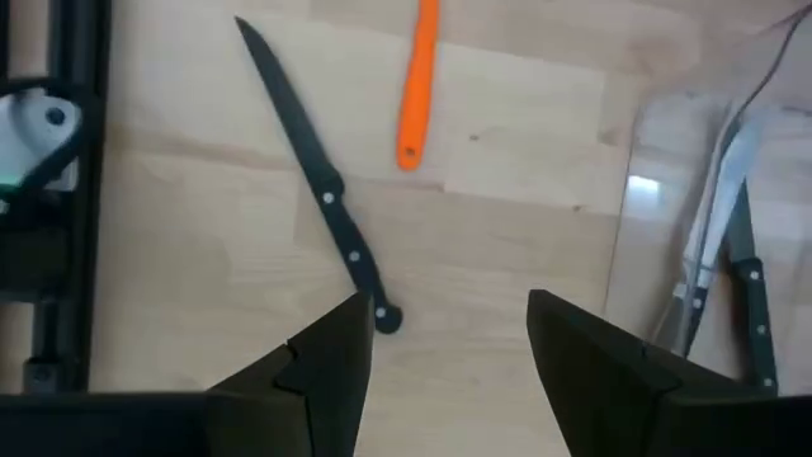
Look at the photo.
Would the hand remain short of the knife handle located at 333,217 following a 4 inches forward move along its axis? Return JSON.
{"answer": true}
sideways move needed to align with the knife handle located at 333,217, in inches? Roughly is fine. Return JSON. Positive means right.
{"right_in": -2}
